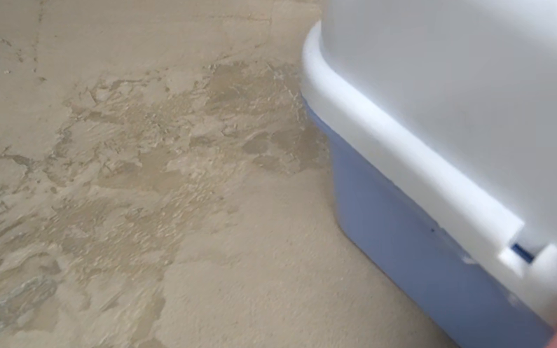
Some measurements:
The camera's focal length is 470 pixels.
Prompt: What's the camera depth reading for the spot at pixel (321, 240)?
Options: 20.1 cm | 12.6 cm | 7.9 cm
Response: 20.1 cm

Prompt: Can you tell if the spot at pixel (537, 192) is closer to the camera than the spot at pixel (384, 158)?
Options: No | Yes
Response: Yes

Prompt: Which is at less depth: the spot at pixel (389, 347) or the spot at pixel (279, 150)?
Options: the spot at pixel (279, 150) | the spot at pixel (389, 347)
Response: the spot at pixel (389, 347)

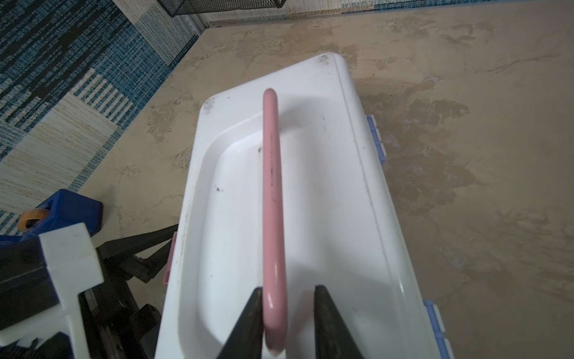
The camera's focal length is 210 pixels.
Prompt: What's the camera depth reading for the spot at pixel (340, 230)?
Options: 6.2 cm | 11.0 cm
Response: 11.0 cm

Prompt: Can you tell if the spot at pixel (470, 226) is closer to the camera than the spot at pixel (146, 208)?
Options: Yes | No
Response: Yes

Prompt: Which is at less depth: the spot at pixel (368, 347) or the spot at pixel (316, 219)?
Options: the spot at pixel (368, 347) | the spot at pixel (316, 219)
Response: the spot at pixel (368, 347)

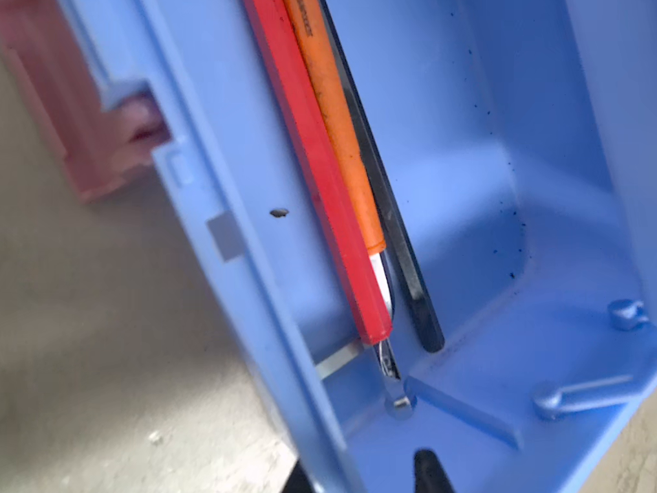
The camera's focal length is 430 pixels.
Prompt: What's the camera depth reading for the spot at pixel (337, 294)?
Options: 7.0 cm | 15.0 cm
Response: 15.0 cm

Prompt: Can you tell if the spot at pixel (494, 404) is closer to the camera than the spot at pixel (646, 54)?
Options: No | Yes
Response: No

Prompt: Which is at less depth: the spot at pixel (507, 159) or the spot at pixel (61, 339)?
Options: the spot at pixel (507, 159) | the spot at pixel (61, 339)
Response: the spot at pixel (61, 339)

